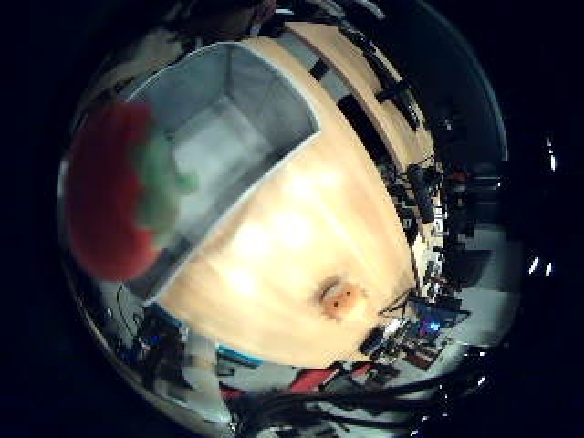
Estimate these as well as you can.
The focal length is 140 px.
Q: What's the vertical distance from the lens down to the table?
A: 30.6 cm
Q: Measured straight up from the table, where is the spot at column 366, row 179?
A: 0.0 cm
